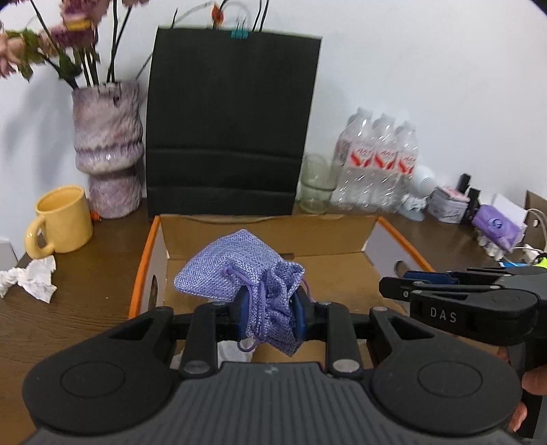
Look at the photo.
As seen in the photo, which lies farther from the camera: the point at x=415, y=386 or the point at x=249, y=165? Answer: point at x=249, y=165
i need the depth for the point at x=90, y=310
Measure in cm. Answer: 23.9
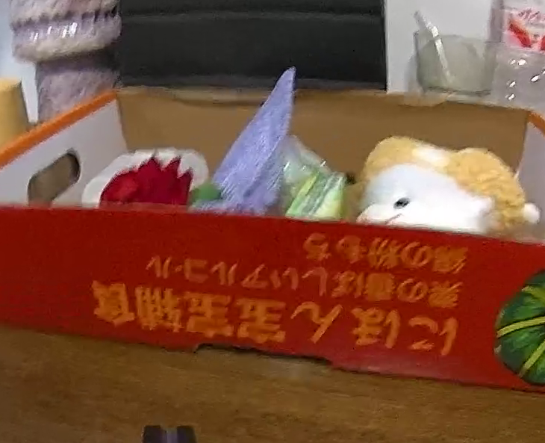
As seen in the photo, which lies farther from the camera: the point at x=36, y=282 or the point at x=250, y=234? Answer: point at x=36, y=282
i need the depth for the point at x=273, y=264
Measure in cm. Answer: 20.9
